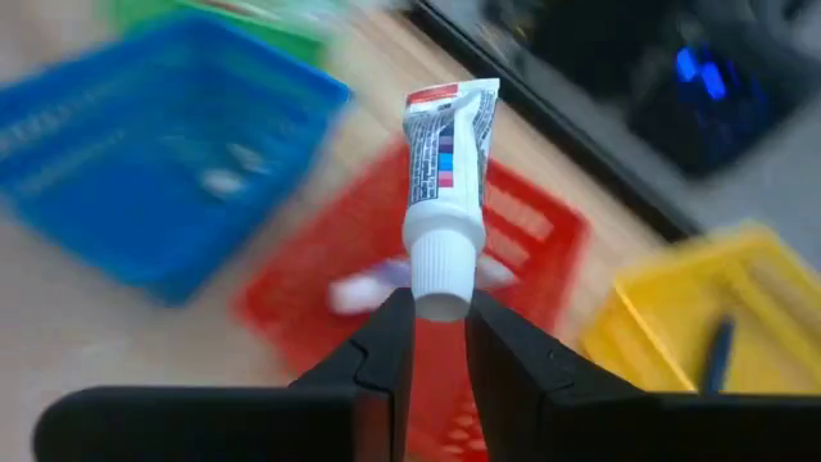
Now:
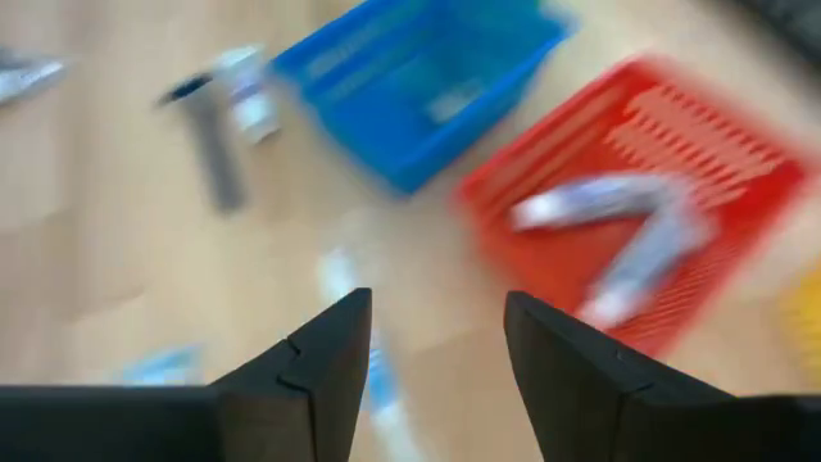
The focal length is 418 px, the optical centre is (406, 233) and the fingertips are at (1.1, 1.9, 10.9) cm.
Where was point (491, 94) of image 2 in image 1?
[273, 172]
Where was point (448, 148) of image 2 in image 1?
[225, 237]
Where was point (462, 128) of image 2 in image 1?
[239, 212]
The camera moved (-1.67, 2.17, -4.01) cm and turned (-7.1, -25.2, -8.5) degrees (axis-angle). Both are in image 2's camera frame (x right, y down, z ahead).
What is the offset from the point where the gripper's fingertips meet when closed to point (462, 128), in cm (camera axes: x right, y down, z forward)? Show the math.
In image 1: (239, 212)
Lens distortion: small
With the camera's turn undone = (239, 212) rotated by (7.1, 25.2, 8.5) degrees = (438, 152)
Shift in x = 438 - 462 = -24 px
Pixels from centre = 438 - 406 = 32 px
Depth = (focal length × move right - pixels from centre × move ahead) / shift = (418 × (-1.67) - 32 × (-4.01)) / (-24) = (-698.06 - (-128.32)) / (-24) = -569.74 / (-24) = 23.7 cm
Right of the camera = (x - centre x) × depth / focal length = (462 - 406) × 23.7 / 418 = 3.2 cm
Down from the camera = (y - centre y) × depth / focal length = (128 - 233) × 23.7 / 418 = -6.0 cm
Offset = (right, down, depth) - fingertips = (3.2, -6.0, 23.7) - (1.1, 1.9, 10.9) = (2.1, -7.9, 12.8) cm
If I closed now, would that point be between the fingertips? no
